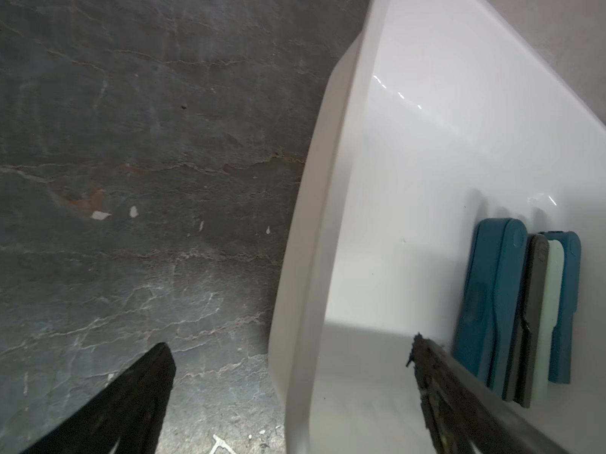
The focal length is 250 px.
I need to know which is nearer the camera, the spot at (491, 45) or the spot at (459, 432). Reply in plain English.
The spot at (459, 432) is closer to the camera.
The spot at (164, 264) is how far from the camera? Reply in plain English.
I'd estimate 132 mm.
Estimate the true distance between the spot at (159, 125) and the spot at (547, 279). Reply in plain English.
It comes to 331 mm.
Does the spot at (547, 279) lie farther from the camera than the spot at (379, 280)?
Yes.
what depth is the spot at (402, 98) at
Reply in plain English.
I'd say 187 mm.
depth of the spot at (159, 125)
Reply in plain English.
Roughly 132 mm from the viewpoint.
